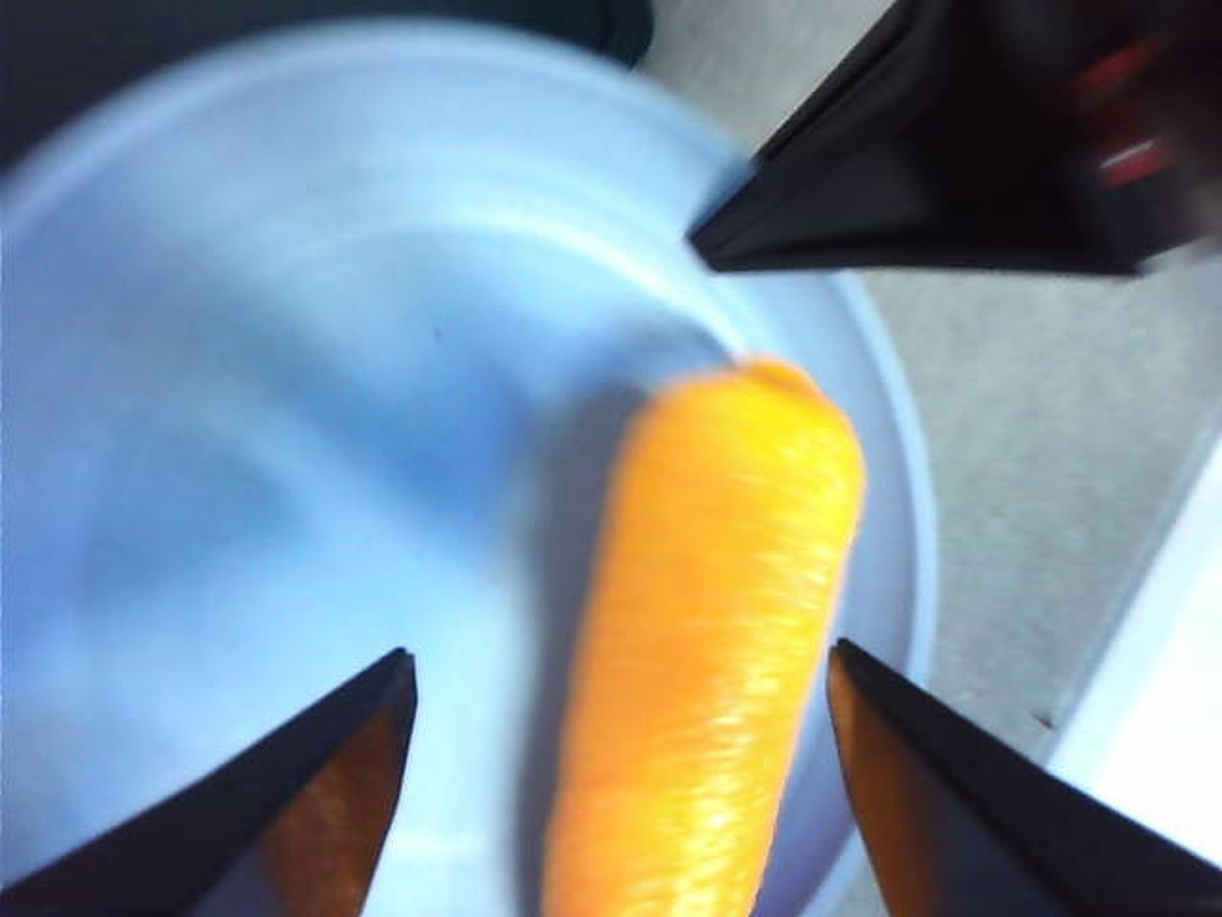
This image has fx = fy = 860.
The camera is 25.4 cm above the table.
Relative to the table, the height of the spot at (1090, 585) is 0.0 cm.
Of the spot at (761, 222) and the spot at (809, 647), the spot at (761, 222) is higher.
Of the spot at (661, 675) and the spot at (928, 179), the spot at (661, 675) is lower.
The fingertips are 13.4 cm off the table.
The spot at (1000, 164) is 13.6 cm above the table.
